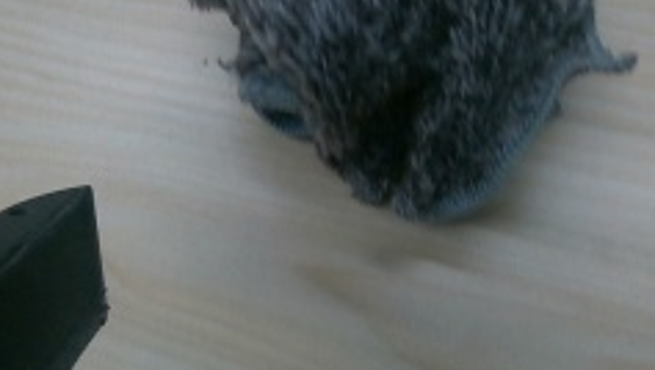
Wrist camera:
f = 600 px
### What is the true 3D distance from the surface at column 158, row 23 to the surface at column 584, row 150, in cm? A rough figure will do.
Around 15 centimetres.

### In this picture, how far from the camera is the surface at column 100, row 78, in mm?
Around 209 millimetres.

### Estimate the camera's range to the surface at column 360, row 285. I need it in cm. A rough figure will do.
Around 17 centimetres.

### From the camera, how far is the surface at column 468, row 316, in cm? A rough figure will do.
Around 17 centimetres.

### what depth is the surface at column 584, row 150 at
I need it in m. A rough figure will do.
Around 0.19 metres.

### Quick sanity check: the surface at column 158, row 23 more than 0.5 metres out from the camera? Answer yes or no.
No.

